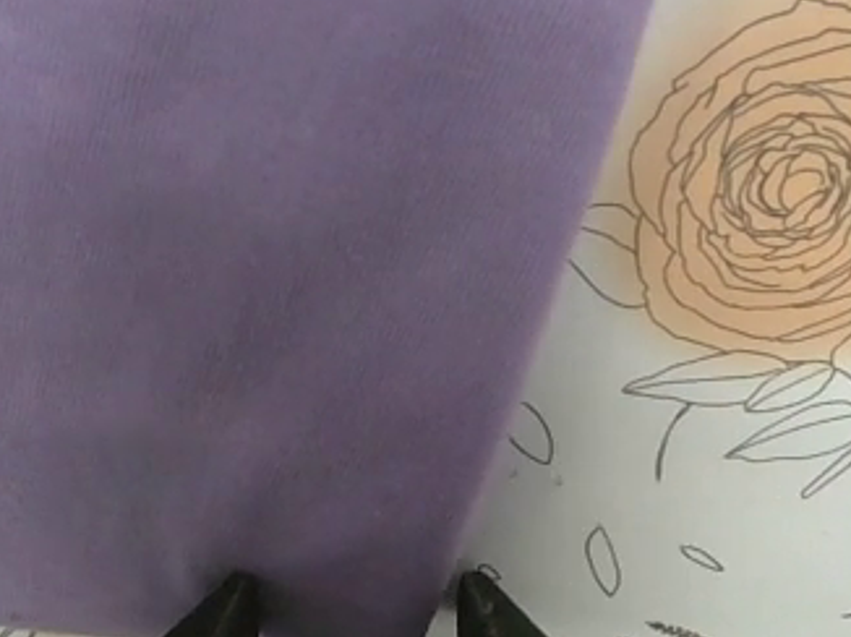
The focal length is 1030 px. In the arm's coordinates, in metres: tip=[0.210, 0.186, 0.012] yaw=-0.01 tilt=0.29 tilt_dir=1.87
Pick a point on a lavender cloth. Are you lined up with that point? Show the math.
Lavender cloth: at (53, 220)
Going straight down, the gripper lands at: (354, 596)
Gap right in the image ≈ -0.034 m
Gap up in the image ≈ 0.057 m
Image right, in the arm's axes = (cos(yaw), sin(yaw)) = (cos(-0.01), sin(-0.01)) = (1.000, -0.010)
Image up, in the arm's axes = (-sin(yaw), cos(yaw)) = (0.010, 1.000)
Move = gap right × image right + gap up × image up = -0.034 × (1.000, -0.010) + 0.057 × (0.010, 1.000) = (-0.033, 0.057) m
New position = tip + move = (0.210, 0.186) + (-0.033, 0.057) = (0.177, 0.243) m
Length of the move = √((-0.033)² + 0.057²) = 0.066 m
Lined up (within 0.02 m)? 0.066 ≥ 0.02, so no
